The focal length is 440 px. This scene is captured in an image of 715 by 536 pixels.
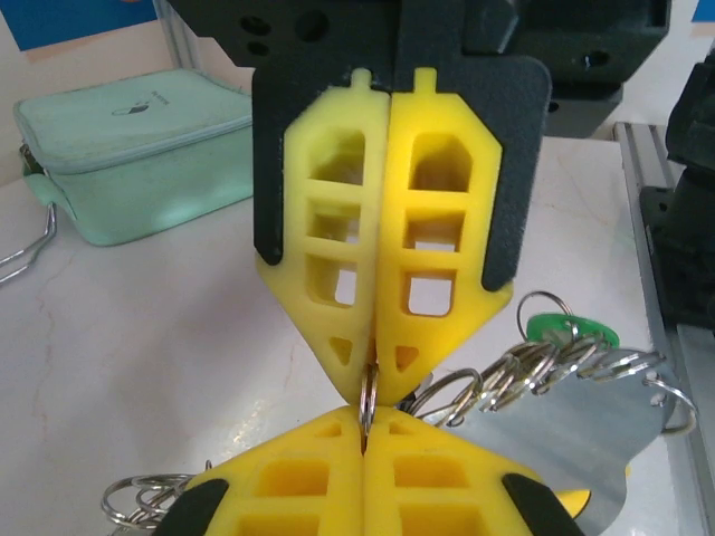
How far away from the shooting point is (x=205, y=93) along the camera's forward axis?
49.9cm

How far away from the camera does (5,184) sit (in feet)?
1.884

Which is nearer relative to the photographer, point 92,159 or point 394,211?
point 394,211

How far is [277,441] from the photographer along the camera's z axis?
0.076 m

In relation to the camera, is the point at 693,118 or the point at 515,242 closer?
the point at 515,242

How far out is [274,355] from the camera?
302 millimetres

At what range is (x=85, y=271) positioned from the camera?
0.389 metres

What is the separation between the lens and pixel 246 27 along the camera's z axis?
3.73 inches

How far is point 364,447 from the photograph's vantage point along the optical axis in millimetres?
74

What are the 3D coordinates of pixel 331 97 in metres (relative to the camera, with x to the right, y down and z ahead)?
(-0.005, -0.030, 0.078)

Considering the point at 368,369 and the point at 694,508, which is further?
the point at 694,508

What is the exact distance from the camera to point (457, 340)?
8.4cm

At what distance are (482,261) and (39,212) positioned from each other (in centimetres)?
54.7

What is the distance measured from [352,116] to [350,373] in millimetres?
50

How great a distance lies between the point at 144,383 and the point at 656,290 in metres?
0.377

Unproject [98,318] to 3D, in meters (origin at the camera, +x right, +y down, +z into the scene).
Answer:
(-0.202, 0.040, 0.339)

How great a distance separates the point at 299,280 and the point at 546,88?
55 millimetres
